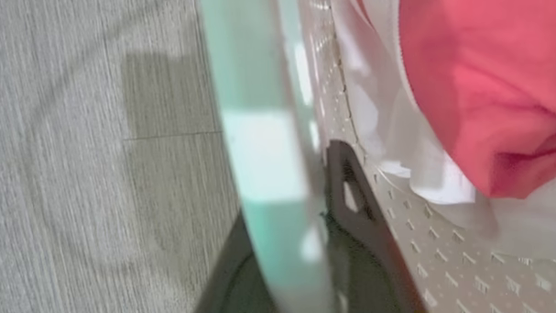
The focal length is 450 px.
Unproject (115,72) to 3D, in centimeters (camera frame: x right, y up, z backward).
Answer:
(-8.6, 4.5, -24.6)

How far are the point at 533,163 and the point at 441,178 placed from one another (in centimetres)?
3.7

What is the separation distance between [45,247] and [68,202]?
1.31 inches

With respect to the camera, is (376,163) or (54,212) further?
(54,212)

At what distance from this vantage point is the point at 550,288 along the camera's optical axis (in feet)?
0.579

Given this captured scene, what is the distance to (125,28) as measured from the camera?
0.238 metres

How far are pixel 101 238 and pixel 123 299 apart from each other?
4.1 cm

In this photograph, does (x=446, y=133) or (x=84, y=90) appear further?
(x=84, y=90)

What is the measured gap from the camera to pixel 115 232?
0.905 feet

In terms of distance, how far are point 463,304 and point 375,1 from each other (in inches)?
4.63

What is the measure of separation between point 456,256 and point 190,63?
16.1 centimetres

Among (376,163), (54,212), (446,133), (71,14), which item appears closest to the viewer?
(446,133)

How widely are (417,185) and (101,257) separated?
0.190m

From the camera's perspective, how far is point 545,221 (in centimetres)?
18.4

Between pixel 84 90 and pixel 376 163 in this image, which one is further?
pixel 84 90

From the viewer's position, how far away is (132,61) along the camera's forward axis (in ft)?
0.798

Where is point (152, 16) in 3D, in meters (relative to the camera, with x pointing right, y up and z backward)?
(-0.065, 0.073, -0.235)

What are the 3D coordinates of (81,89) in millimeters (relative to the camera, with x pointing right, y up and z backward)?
(-106, 37, -251)

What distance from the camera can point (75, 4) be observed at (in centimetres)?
23.7

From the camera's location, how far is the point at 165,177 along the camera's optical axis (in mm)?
262

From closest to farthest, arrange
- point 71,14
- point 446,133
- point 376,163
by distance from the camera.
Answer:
point 446,133
point 376,163
point 71,14

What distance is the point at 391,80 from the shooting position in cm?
17.3

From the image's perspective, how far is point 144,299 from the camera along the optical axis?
28.7 centimetres
